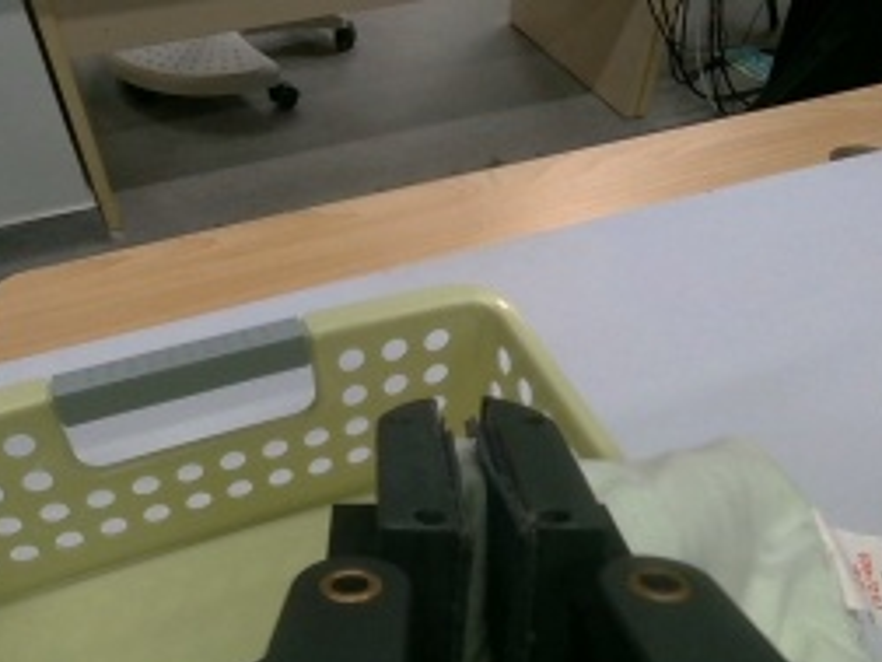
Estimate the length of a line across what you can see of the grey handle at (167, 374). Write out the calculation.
True size ≈ 7.8 cm
Opposite edges: (58, 401), (309, 341)
Apparent size = √((309 − 58)² + (401 − 341)²) = 258 px
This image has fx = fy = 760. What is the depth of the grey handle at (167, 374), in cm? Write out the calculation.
Depth = focal length × true size / apparent size = 760 × 7.8 / 258 = 23.0 cm
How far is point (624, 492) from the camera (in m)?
0.12
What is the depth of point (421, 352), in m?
0.26
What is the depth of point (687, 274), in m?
0.39
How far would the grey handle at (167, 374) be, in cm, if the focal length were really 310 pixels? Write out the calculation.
Depth = focal length × true size / apparent size = 310 × 7.8 / 258 = 9.4 cm
